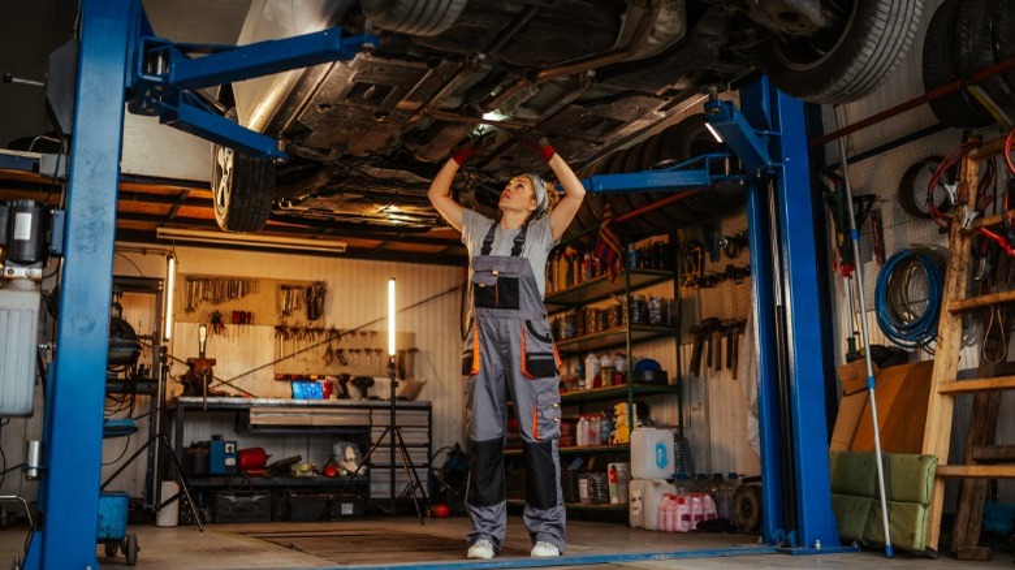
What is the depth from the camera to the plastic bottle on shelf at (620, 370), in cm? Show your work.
Edges: (620, 353), (620, 384)
Physical size parallel to the image plane ~ 23.7 cm
Apparent size = 384 - 353 = 31 px
Focal length ~ 980 px
Distance from the camera = focal length * physical size / apparent size = 980 * 23.7 / 31 = 749.2 cm
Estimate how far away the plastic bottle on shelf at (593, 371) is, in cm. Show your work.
Edges: (592, 352), (592, 388)
Physical size parallel to the image plane ~ 27.5 cm
Apparent size = 388 - 352 = 36 px
Distance from the camera = focal length * physical size / apparent size = 980 * 27.5 / 36 = 748.6 cm
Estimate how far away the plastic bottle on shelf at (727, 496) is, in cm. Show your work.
Edges: (730, 472), (722, 518)
Physical size parallel to the image plane ~ 28.6 cm
Apparent size = sqrt((730 - 722)**2 + (518 - 472)**2) = 47 px
Distance from the camera = focal length * physical size / apparent size = 980 * 28.6 / 47 = 596.3 cm
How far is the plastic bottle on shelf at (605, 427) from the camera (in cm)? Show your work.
Edges: (606, 410), (606, 444)
Physical size parallel to the image plane ~ 25.1 cm
Apparent size = 444 - 410 = 34 px
Distance from the camera = focal length * physical size / apparent size = 980 * 25.1 / 34 = 723.5 cm
